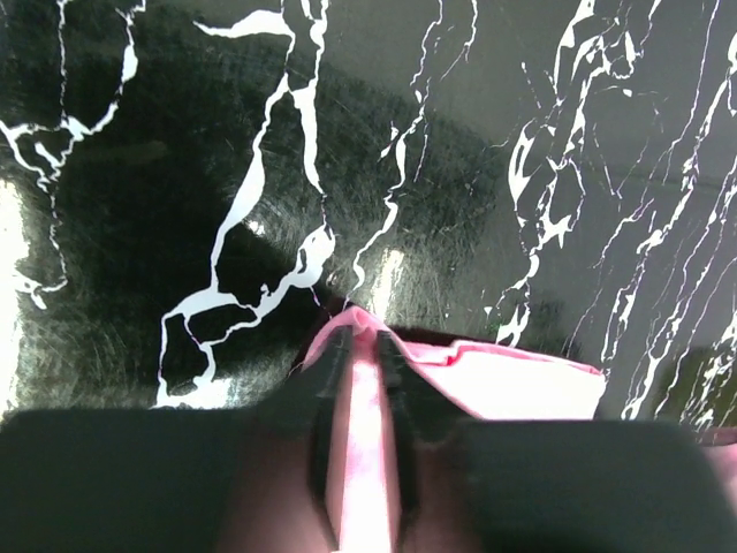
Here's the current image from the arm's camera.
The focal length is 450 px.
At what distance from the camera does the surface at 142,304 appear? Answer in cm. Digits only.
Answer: 12.0
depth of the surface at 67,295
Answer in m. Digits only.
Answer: 0.111
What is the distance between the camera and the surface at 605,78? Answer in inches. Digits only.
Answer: 7.0
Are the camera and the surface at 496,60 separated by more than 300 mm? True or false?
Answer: False.
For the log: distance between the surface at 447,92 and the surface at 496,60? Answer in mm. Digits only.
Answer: 23
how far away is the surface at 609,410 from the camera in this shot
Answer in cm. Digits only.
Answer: 27.6
